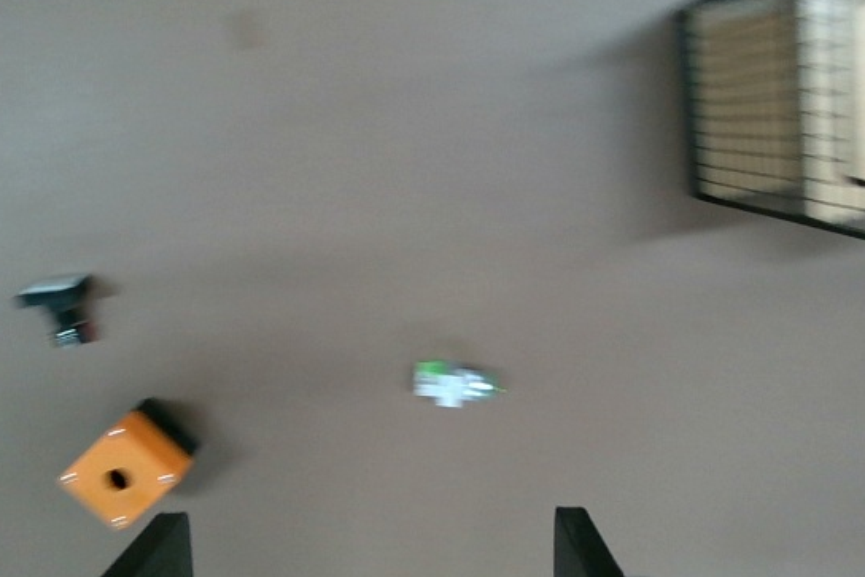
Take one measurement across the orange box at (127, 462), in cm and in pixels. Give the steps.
True size ≈ 7.2 cm
Edge pixels: (102, 436), (160, 497)
Apparent size = √((160 - 102)² + (497 - 436)²) = 84 px
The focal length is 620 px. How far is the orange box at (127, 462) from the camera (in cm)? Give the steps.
Distance from the camera = focal length × true size / apparent size = 620 × 7.2 / 84 = 53.1 cm
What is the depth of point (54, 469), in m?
0.599
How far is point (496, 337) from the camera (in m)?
0.565
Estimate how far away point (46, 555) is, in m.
0.625
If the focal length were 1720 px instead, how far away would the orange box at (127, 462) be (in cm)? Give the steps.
Distance from the camera = focal length × true size / apparent size = 1720 × 7.2 / 84 = 147.4 cm
